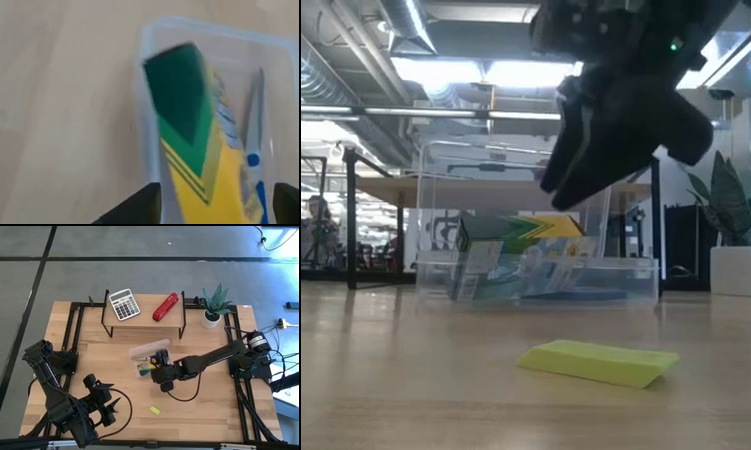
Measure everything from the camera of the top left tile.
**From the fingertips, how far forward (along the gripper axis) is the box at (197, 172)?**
Approx. 2.9 cm.

